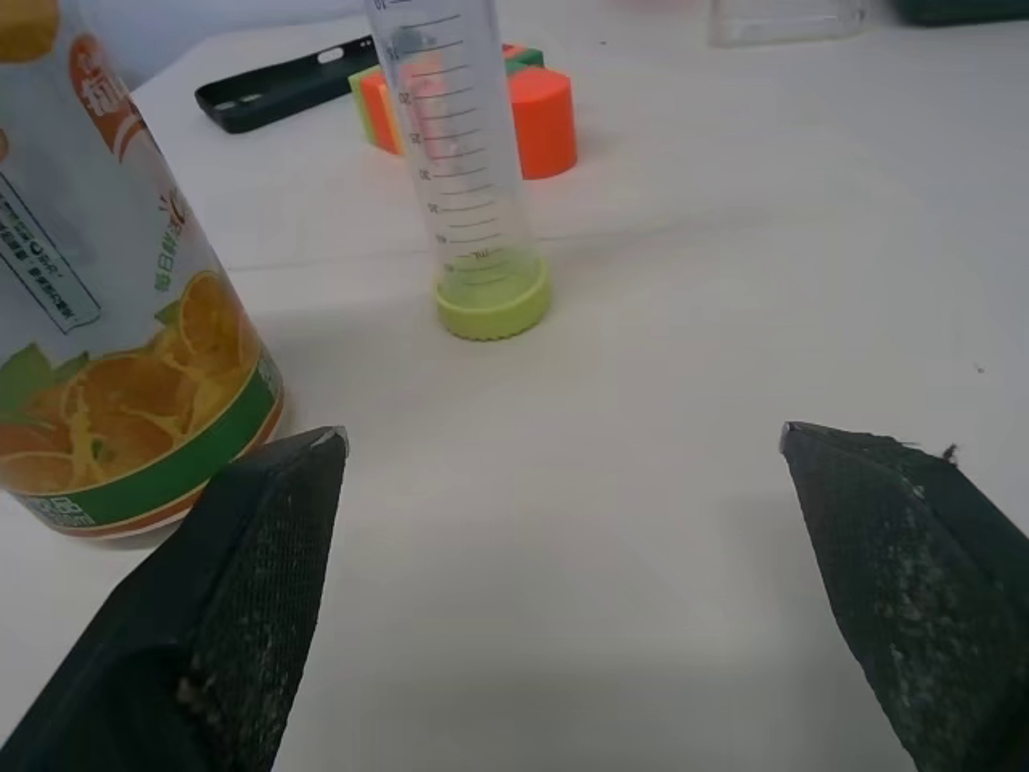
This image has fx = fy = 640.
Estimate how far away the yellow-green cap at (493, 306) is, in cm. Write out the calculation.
Actual size ≈ 3.5 cm
Endpoints: (441, 319), (551, 293)
Size in pixels = sqrt((551 - 441)^2 + (319 - 293)^2) = 113 px
Depth = focal length * actual size / size in pixels = 640 * 3.5 / 113 = 19.8 cm
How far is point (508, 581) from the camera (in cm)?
12.7
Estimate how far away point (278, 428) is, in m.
0.179
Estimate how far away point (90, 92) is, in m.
0.113
